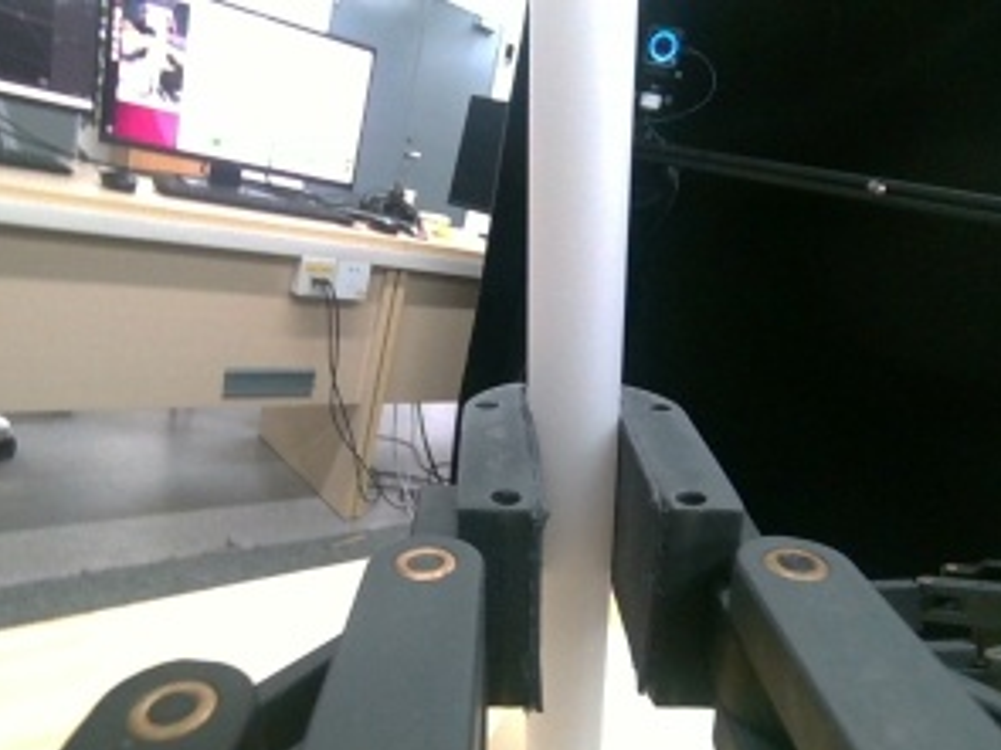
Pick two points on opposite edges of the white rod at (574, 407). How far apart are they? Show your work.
Real size: about 1.2 cm
Edge pixels: (532, 407), (620, 407)
Size in pixels = 620 - 532 = 88 px
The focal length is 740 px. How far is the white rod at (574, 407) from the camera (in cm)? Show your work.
Distance = focal length * real size / size in pixels = 740 * 1.2 / 88 = 10.1 cm
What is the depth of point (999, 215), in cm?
107.1
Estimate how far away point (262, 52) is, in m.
1.747
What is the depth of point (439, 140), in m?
5.384
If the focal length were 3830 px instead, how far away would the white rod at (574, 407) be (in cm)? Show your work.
Distance = focal length * real size / size in pixels = 3830 * 1.2 / 88 = 52.2 cm
